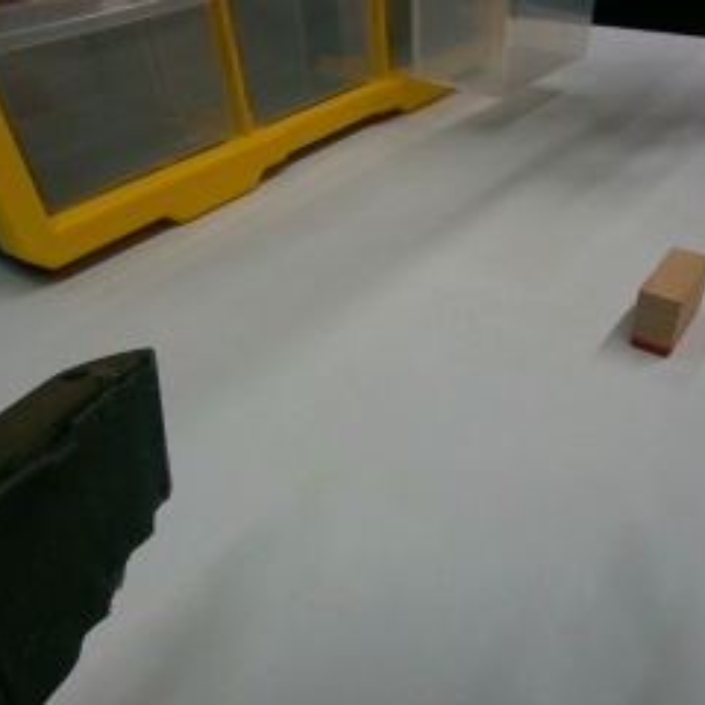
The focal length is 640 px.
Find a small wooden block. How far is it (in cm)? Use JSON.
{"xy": [668, 301], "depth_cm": 21.4}
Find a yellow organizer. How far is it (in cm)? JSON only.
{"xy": [230, 86], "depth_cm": 33.0}
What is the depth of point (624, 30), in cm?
59.9
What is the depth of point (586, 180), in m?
0.347
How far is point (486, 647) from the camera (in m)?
0.150
